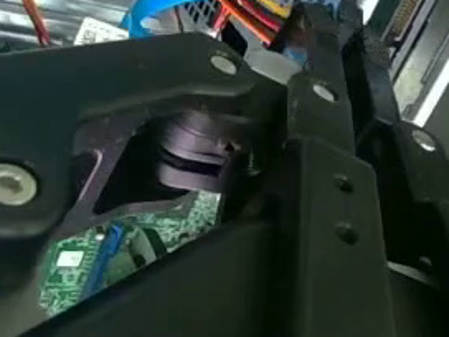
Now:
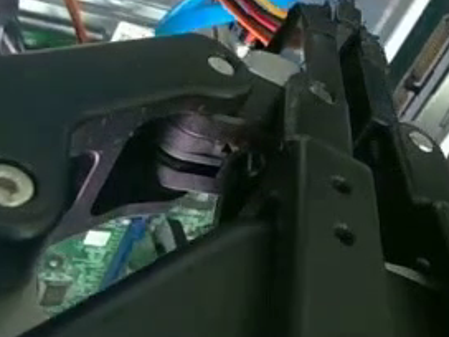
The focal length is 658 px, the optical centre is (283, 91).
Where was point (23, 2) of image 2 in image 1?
out of view
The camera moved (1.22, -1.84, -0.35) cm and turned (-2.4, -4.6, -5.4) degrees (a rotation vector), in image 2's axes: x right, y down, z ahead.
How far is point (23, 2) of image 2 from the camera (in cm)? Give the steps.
In image 1: out of view, so can't triangulate
Estimated depth ≈ 29.9 cm
